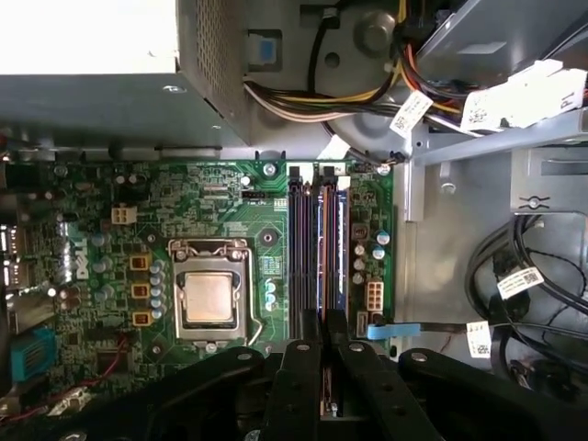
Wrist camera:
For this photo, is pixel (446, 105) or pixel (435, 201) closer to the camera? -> Pixel (446, 105).
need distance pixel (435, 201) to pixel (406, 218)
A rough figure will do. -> 1 inch.
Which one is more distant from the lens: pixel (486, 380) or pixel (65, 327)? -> Pixel (65, 327).
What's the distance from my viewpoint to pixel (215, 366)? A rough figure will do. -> 4 inches.
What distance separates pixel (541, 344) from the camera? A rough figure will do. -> 9 inches.
